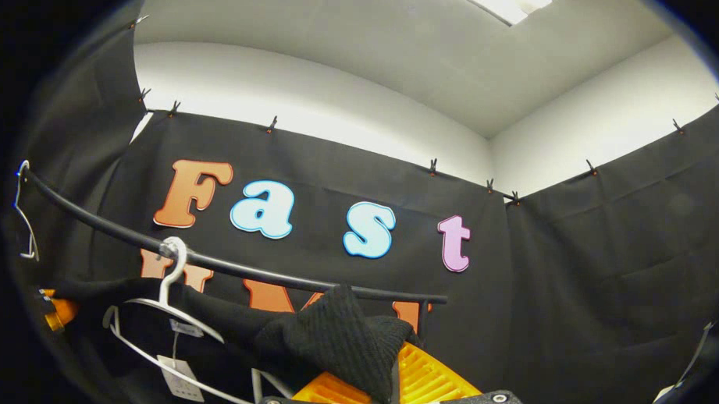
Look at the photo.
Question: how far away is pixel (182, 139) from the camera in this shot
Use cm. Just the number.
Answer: 92.2

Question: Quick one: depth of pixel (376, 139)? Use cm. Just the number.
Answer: 186.8

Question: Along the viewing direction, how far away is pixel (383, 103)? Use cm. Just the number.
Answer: 205.5

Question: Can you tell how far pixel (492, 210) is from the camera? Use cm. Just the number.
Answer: 119.5

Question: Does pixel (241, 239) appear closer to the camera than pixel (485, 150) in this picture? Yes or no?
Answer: Yes

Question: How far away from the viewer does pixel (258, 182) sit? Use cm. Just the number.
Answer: 93.3

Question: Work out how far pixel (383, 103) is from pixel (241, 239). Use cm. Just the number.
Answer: 178.9

